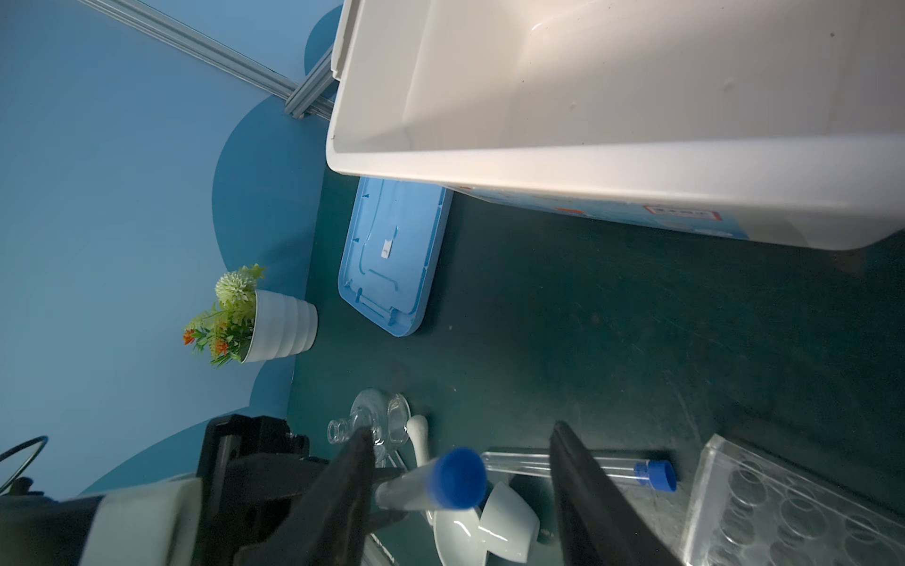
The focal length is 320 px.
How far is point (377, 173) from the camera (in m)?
0.19
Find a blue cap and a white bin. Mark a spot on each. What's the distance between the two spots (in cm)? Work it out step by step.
Blue cap: at (457, 484), depth ≈ 9.5 cm
White bin: at (689, 114), depth ≈ 22.3 cm
Offset across the image ≈ 22.7 cm
Depth offset = 22.3 - 9.5 = 12.8 cm
Distance = sqrt(offset across the image^2 + depth offset^2) = sqrt(22.7^2 + 12.8^2) = 26.1 cm
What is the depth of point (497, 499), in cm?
25.6
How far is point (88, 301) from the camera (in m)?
0.55
